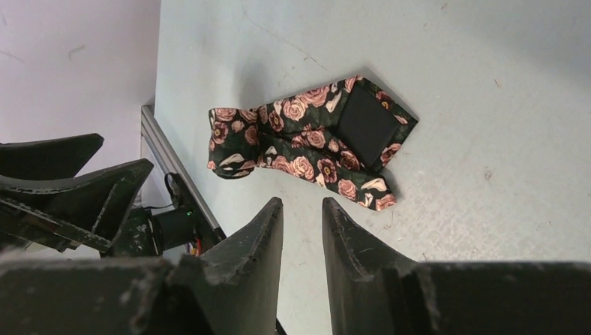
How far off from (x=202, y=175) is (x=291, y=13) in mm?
309

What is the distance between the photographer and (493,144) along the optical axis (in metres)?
0.184

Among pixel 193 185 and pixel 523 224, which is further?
pixel 193 185

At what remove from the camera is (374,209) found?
0.253 m

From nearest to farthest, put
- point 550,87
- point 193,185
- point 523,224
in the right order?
point 550,87
point 523,224
point 193,185

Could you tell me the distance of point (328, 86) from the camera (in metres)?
0.268

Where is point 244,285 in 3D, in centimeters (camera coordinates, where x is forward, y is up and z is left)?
(6.6, -2.4, 1.0)

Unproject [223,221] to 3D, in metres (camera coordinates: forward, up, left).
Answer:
(0.491, -0.081, 0.109)

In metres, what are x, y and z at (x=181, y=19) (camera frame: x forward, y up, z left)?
(0.479, 0.220, 0.169)

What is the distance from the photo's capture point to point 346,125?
10.26 inches

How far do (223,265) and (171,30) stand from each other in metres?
0.536

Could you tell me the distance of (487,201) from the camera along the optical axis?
0.192 m

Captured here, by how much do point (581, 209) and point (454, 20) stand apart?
122mm

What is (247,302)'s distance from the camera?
0.224 feet

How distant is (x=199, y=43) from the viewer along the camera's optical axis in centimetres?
44.7

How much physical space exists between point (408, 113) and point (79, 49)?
606 mm

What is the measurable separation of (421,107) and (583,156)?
0.090m

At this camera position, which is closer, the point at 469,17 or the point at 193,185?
the point at 469,17

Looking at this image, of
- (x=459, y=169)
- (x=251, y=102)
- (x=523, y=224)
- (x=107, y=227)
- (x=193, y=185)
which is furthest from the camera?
(x=193, y=185)

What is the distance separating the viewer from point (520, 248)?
0.182 m

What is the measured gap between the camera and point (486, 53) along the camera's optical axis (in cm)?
17.7

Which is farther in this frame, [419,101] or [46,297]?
[419,101]

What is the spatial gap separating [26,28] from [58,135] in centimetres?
21.8
